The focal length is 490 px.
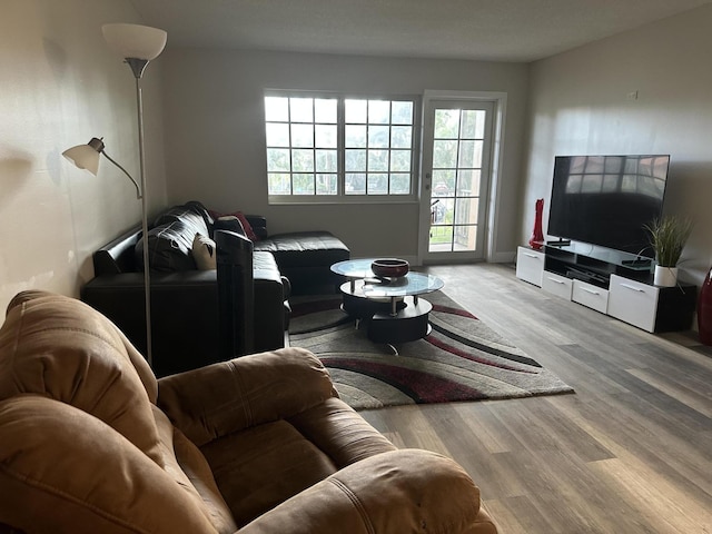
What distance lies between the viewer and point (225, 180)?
5.27 m

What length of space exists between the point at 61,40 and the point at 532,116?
488 cm

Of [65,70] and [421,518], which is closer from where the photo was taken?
[421,518]

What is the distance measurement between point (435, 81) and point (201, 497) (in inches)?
207

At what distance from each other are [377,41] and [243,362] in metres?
3.94

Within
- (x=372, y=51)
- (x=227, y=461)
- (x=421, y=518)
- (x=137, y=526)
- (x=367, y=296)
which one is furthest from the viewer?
(x=372, y=51)

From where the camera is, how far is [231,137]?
204 inches

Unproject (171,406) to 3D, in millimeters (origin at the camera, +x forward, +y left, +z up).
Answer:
(1487, 560, -425)

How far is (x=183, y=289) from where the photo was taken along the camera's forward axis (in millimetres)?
2484

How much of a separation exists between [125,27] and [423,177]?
160 inches

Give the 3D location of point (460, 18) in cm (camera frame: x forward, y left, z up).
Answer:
(390, -83, 198)

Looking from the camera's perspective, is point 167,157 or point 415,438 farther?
point 167,157

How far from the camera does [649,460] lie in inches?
82.8

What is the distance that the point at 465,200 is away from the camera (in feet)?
19.7

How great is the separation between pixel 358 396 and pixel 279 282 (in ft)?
2.45

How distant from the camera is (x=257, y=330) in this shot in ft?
8.52

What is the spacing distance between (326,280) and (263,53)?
8.19 feet

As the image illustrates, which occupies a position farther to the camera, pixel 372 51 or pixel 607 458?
pixel 372 51

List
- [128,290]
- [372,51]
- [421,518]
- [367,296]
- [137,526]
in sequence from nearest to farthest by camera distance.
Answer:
[137,526]
[421,518]
[128,290]
[367,296]
[372,51]

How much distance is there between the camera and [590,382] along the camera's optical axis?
284 centimetres

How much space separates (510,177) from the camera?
591 cm

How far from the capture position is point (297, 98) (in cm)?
534

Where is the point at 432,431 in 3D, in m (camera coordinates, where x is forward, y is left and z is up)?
(2.33, -0.36, -0.78)
